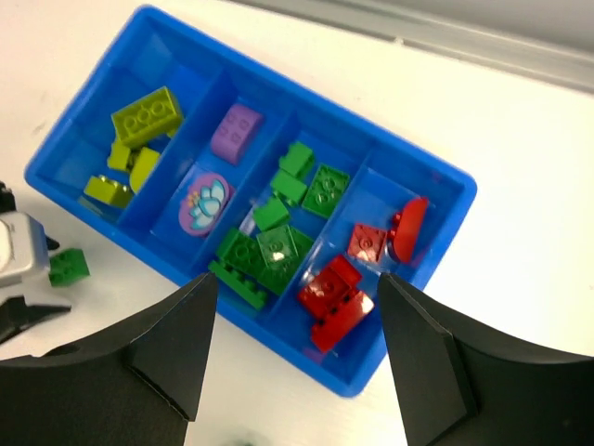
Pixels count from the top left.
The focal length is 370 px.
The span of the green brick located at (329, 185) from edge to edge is 3.2 centimeters.
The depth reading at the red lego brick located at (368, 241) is 34.5 centimeters.
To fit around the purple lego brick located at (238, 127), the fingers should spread 3.5 centimeters.
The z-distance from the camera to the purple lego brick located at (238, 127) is 37.3 centimeters.
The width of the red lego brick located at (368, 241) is 3.1 centimeters.
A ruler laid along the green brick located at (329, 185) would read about 4.7 centimeters.
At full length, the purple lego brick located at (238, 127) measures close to 5.8 centimeters.
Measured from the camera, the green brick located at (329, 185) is 36.0 centimeters away.
